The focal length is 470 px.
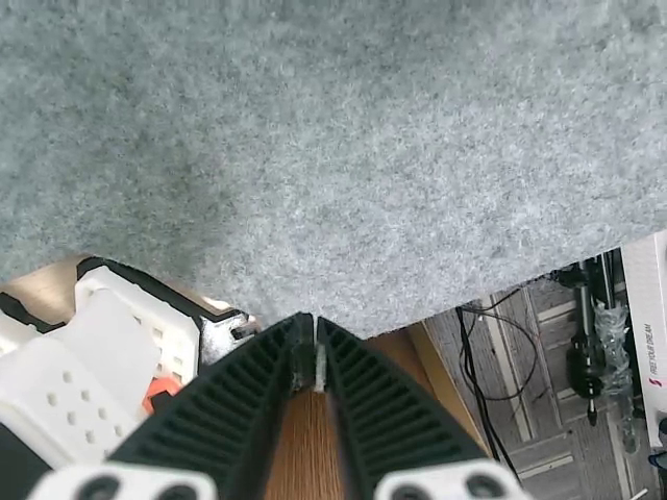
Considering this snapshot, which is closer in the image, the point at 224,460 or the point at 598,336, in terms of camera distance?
the point at 224,460

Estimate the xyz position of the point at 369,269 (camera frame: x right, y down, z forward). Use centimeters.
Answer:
(1.3, 0.9, 23.2)

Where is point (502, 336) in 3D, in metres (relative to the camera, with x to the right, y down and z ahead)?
(0.397, 0.216, 1.174)

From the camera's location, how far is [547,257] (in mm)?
239

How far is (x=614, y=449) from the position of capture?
1.325 metres

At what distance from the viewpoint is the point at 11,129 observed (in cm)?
19.4

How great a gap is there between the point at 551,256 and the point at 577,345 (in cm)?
104.6

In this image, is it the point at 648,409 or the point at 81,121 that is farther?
the point at 648,409

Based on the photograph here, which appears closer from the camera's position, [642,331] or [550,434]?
[642,331]

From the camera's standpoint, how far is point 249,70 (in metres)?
0.193

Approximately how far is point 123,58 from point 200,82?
0.030m

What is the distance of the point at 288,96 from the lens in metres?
0.198

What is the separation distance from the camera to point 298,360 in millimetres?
120

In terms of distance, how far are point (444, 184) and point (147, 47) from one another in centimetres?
13.8

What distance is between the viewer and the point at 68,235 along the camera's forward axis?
21.2cm

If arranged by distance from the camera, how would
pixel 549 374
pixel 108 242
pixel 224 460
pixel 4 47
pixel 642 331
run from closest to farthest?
pixel 224 460 < pixel 4 47 < pixel 108 242 < pixel 642 331 < pixel 549 374

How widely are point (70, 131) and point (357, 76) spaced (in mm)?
122

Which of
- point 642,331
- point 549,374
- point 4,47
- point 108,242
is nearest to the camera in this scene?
point 4,47

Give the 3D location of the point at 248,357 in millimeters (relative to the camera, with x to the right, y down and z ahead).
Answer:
(-22, 25, 110)

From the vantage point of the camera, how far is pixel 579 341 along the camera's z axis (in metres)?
1.138

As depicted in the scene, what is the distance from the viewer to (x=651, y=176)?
0.743ft

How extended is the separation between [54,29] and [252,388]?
16.8 cm

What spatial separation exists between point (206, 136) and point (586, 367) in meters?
1.178
